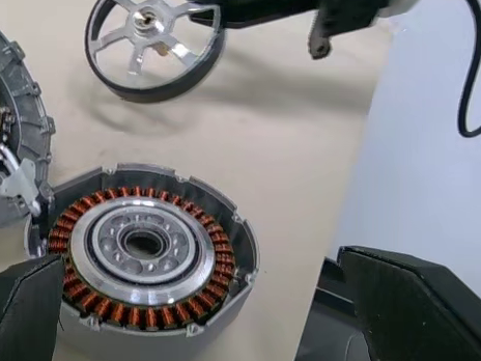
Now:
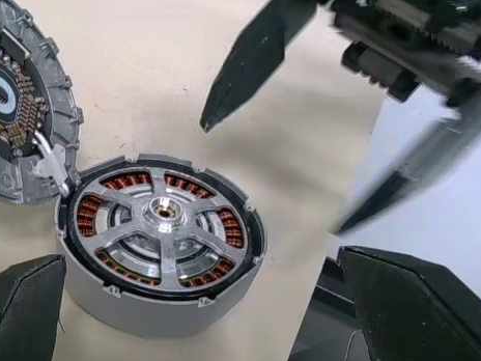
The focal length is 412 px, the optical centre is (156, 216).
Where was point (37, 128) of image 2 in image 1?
[3, 141]
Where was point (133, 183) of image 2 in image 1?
[112, 196]
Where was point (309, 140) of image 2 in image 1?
[297, 138]
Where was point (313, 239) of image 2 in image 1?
[309, 242]
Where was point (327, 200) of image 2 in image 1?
[320, 200]
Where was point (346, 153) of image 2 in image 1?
[336, 150]
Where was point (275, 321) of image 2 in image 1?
[275, 334]
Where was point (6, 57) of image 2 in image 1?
out of view
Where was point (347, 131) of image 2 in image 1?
[336, 127]
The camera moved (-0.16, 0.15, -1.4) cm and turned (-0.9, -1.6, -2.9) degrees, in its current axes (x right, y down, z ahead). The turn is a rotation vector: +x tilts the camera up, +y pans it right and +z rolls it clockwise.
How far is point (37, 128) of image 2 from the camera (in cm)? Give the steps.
In image 1: (3, 141)
Lens distortion: small
Without the rotation = (3, 141) rotated by (0.9, 1.6, 2.9) degrees = (20, 128)
Shift in x = 20 - 37 = -17 px
Pixels from centre = 20 - 156 = -136 px
Depth = (focal length * move right - pixels from centre * move ahead) / shift = (412 * (-0.16) - (-136) * (-1.4)) / (-17) = (-65.92 - 190.4) / (-17) = -256.32 / (-17) = 15.1 cm
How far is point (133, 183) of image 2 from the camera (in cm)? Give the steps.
In image 1: (112, 196)
Lens distortion: small
Without the rotation = (112, 196) rotated by (0.9, 1.6, 2.9) degrees = (125, 188)
Shift in x = 125 - 133 = -8 px, too small to triangulate
Estimated depth ~ 17.8 cm
